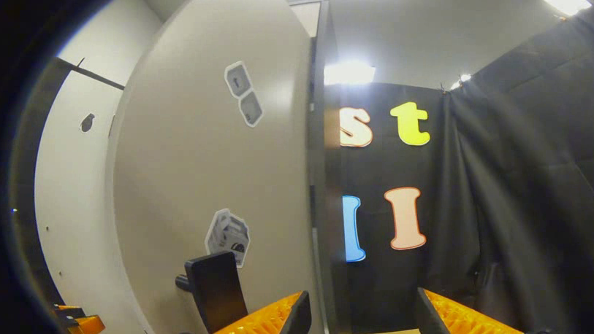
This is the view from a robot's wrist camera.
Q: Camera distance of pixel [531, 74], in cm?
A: Its depth is about 43.0 cm.
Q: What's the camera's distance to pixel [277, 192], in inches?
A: It's 8.7 in away.
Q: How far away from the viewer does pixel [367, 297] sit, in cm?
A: Estimated at 78.7 cm.
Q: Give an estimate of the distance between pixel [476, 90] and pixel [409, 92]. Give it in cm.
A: Approximately 35.9 cm.
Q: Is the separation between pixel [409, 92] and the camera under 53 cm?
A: No
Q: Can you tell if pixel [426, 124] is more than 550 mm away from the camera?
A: Yes
